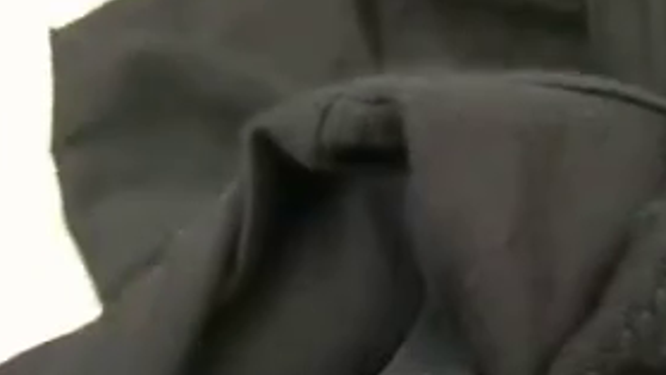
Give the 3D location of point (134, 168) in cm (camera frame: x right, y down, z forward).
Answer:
(-5.8, -0.5, 23.9)

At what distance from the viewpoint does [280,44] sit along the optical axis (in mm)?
244

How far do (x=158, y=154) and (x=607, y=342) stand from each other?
0.183m

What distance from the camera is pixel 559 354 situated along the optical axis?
83 millimetres

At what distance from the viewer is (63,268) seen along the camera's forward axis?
26.8 cm

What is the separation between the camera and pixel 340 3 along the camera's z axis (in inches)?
9.72

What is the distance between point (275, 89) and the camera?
0.234 m

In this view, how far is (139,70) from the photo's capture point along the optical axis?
9.62 inches

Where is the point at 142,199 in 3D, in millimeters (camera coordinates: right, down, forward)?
(-54, 4, 234)

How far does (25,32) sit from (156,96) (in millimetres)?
96

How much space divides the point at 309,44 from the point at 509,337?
17.6cm

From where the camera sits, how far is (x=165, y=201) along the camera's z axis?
0.230 m

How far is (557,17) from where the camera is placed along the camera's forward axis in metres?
0.237

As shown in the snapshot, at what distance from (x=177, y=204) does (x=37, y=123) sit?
0.093 m

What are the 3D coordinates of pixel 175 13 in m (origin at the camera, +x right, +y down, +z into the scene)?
(-0.050, -0.056, 0.259)

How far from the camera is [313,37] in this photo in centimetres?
24.4
